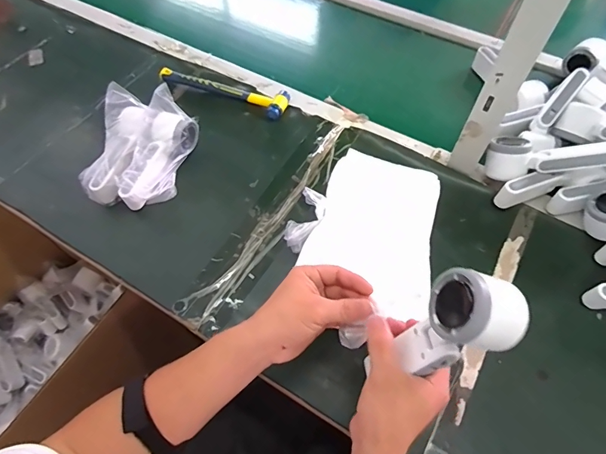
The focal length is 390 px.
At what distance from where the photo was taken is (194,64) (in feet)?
2.497

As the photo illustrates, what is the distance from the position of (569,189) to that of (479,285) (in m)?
0.367

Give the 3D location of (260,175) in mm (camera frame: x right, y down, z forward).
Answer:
(-67, -82, 630)

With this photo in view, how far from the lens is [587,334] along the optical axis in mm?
496

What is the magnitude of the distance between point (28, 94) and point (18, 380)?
572mm

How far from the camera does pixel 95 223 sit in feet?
1.924

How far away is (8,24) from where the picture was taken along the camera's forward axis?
2.730 ft

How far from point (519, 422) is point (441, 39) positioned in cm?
73.1

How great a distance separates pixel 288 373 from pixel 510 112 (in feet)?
1.775

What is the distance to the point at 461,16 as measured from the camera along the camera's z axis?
66.04 inches

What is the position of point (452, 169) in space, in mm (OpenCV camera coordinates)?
(234, -91, 619)

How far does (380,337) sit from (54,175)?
0.572m

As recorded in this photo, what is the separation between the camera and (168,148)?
1.971ft

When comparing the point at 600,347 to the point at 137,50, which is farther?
the point at 137,50

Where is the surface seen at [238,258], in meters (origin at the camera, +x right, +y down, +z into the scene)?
(-0.091, 0.045, 0.553)

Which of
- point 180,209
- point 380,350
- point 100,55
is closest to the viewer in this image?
point 380,350

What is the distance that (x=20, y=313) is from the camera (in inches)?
34.51

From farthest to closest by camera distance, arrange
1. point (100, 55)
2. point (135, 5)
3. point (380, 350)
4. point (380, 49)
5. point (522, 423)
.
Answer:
point (135, 5), point (380, 49), point (100, 55), point (522, 423), point (380, 350)

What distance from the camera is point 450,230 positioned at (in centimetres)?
55.6

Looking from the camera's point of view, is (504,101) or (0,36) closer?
(504,101)

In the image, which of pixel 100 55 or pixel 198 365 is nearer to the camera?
pixel 198 365

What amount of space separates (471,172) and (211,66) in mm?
516

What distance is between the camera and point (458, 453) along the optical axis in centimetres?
43.5
